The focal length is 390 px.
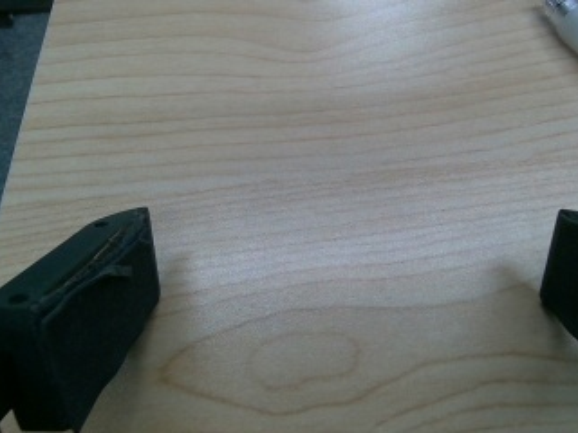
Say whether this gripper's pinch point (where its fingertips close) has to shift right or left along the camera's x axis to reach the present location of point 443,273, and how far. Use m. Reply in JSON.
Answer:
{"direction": "right", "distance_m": 0.023}

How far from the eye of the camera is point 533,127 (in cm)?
11.2

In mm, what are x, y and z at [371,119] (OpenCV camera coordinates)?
(25, -29, 116)

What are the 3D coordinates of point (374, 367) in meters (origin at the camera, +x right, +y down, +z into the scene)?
(0.019, 0.034, 0.087)

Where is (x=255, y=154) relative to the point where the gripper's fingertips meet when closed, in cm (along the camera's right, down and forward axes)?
(-2.5, -2.5, 0.0)

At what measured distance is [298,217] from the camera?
0.104 metres

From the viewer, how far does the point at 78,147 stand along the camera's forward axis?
11.7 centimetres

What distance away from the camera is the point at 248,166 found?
11.1cm

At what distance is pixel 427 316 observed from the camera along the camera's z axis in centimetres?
9.1

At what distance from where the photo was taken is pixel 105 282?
6.9 cm

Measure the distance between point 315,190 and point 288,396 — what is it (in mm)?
52

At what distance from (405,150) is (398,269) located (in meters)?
0.036

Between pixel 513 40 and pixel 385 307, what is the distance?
0.334 ft

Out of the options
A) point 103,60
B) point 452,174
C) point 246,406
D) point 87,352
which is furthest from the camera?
point 103,60

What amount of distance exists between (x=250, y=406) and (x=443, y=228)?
6.4cm

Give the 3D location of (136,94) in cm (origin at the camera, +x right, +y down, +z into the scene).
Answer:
(-4.8, -3.8, 12.5)

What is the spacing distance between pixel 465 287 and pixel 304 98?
7.1cm

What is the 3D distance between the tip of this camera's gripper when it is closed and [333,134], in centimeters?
3.2

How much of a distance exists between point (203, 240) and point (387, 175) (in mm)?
53

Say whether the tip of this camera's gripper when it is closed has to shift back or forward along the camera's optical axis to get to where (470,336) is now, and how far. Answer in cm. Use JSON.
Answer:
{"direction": "back", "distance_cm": 2.4}

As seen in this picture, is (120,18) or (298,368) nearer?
(298,368)

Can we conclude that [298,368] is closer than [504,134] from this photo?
Yes

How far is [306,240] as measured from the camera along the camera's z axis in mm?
101

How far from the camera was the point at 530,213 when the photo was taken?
10.0 cm

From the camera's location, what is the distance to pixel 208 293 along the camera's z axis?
0.318 ft

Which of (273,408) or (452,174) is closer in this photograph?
(273,408)

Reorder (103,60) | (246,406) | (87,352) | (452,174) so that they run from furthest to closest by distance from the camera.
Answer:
1. (103,60)
2. (452,174)
3. (246,406)
4. (87,352)
